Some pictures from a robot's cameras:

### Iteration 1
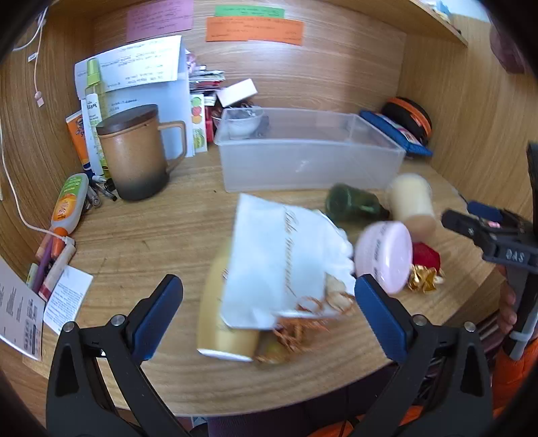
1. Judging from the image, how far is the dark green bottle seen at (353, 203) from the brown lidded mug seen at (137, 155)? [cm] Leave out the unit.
25.5
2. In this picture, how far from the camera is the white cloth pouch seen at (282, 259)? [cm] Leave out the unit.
13.9
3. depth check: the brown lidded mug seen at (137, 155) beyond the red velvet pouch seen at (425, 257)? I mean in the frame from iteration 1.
Yes
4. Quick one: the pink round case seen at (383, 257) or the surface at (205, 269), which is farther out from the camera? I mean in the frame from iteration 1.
surface at (205, 269)

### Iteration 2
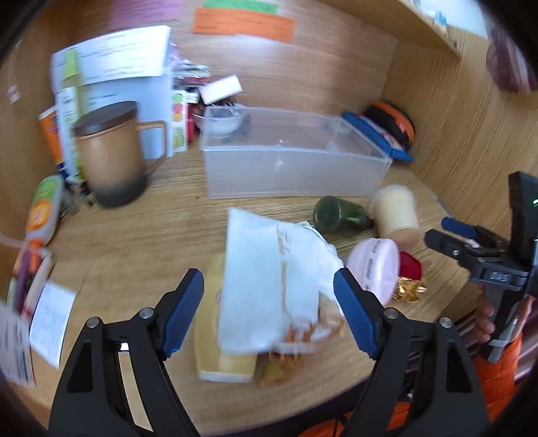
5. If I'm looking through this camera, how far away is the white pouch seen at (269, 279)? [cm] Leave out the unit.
13.4
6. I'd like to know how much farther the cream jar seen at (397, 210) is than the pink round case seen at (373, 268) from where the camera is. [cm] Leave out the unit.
6.5
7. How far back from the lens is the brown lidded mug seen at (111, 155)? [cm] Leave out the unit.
16.4
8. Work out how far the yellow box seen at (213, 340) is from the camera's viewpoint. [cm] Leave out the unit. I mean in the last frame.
12.5

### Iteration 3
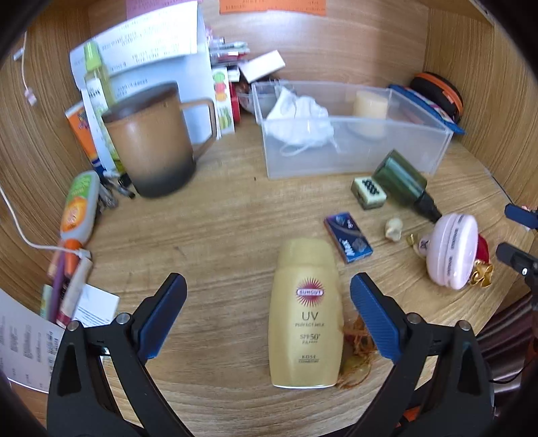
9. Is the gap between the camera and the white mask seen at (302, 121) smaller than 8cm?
No
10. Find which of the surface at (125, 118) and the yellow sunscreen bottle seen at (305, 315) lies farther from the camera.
surface at (125, 118)

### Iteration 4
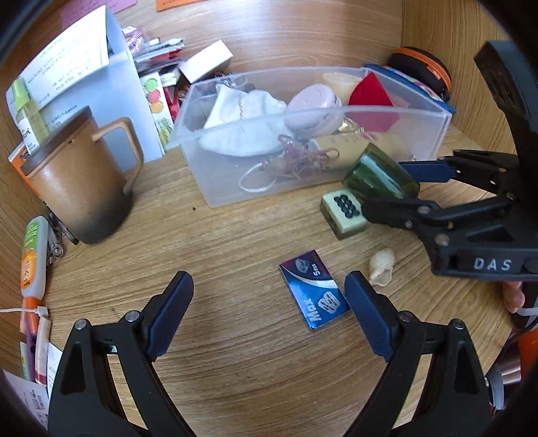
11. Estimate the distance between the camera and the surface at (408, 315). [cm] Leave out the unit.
6.5
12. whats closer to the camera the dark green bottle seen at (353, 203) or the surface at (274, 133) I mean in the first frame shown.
dark green bottle seen at (353, 203)
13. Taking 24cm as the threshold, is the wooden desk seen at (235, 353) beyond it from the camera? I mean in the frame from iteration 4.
No
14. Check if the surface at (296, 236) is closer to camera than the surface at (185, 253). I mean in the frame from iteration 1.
Yes
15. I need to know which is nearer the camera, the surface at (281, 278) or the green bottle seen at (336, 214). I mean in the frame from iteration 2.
surface at (281, 278)
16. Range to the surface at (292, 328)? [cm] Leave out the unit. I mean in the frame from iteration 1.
11.9
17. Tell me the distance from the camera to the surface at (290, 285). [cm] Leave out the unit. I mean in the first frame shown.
13.1
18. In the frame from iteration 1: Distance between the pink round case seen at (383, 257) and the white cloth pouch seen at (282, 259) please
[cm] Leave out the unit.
7.6
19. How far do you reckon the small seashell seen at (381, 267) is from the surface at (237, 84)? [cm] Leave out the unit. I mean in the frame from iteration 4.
25.3
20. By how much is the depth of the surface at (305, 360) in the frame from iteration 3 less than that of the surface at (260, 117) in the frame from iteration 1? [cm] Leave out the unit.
24.2
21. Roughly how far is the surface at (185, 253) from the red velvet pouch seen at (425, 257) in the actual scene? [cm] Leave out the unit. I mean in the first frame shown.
24.9
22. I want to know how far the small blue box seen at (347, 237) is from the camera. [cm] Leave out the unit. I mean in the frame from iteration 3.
16.5
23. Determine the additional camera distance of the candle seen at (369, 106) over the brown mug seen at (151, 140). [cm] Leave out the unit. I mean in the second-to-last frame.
7.7
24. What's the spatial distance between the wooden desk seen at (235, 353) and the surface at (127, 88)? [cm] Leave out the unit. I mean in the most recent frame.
27.4
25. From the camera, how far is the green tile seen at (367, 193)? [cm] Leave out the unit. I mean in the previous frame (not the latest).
18.7
